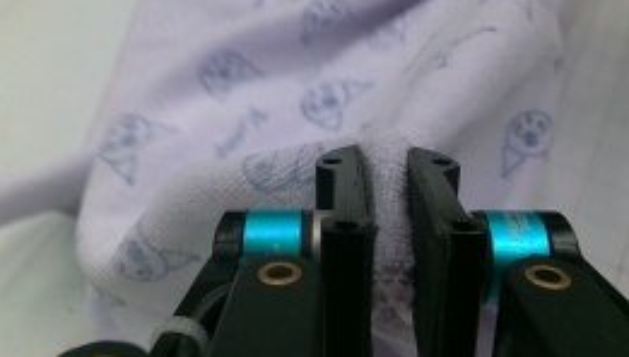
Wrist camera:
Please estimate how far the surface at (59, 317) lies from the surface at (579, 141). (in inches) 10.1
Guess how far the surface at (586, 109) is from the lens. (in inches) 10.3
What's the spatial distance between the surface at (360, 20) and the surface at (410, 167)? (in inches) 6.9
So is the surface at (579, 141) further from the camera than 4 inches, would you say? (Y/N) Y.
